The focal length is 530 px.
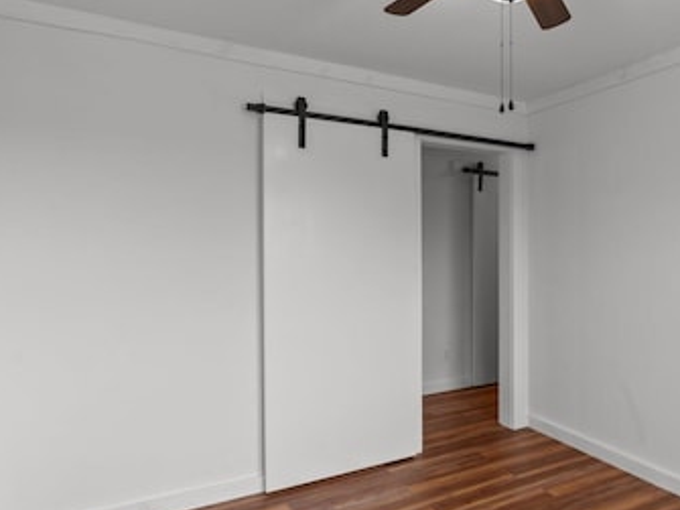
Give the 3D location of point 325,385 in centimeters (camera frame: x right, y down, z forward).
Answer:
(-5, 75, 312)

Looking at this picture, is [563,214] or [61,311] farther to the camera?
[563,214]

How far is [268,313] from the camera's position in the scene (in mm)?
3000

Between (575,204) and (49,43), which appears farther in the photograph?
(575,204)

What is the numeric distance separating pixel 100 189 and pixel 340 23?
54.1 inches

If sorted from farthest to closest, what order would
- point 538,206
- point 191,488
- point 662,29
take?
point 538,206
point 191,488
point 662,29

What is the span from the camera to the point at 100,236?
275cm

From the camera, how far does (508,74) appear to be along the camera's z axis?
10.2 ft

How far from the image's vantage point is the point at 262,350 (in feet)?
9.93

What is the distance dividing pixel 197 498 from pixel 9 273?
138cm

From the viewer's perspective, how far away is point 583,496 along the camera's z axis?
8.57 ft

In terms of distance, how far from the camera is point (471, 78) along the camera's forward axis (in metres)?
3.24

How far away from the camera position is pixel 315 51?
3011 mm

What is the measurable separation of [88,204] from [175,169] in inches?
16.2

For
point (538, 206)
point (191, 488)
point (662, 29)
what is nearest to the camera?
point (662, 29)

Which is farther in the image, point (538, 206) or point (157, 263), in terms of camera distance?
point (538, 206)

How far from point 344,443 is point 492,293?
250cm

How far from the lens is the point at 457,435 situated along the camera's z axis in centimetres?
366

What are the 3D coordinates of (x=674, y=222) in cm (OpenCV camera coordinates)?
(181, -18, 257)

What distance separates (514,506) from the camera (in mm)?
2574

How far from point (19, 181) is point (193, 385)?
3.96 ft

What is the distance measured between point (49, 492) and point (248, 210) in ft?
5.11

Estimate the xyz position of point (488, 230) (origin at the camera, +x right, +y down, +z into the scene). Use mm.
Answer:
(1464, -238, 4970)
